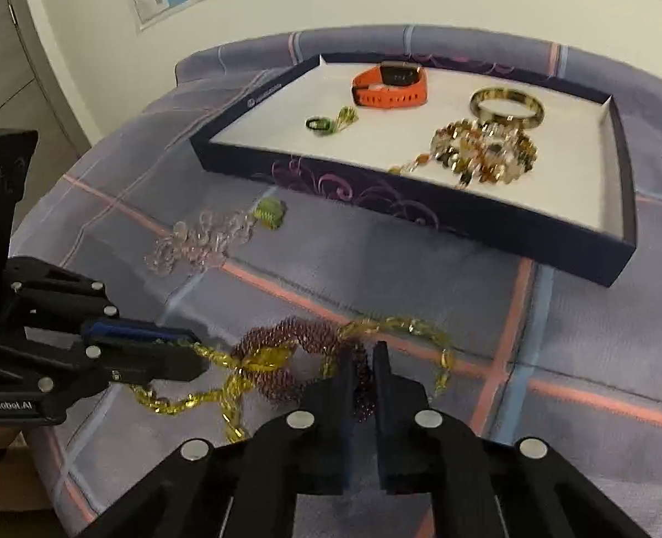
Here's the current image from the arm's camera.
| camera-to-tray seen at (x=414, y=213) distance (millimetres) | 168 |
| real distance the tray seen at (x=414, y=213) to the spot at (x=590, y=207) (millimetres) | 110 |
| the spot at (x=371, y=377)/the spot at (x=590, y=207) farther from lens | spot at (x=590, y=207) |
